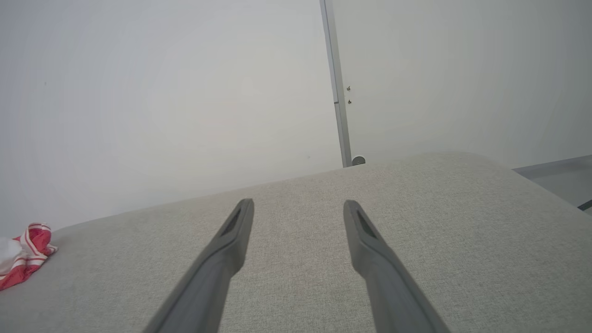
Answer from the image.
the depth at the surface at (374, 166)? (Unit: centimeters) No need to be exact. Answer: 46 cm
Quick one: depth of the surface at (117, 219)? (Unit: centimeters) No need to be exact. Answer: 50 cm
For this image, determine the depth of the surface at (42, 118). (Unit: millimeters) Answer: 619 mm
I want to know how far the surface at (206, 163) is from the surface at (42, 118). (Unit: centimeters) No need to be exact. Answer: 48 cm
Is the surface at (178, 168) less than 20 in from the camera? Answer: no
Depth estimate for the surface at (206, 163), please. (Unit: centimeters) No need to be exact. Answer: 70 cm
